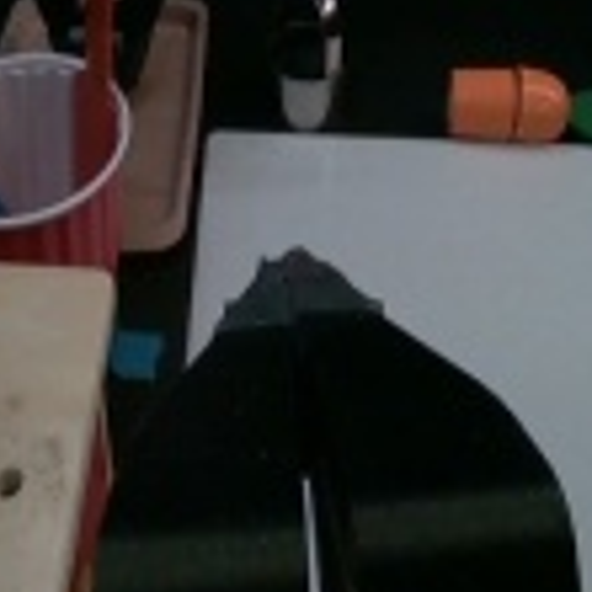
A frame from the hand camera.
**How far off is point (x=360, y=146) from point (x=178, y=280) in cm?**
13.4cm

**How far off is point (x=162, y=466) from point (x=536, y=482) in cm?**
4.0cm

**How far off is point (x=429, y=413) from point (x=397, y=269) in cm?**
35.4cm

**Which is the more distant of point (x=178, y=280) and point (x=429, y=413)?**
Point (x=178, y=280)

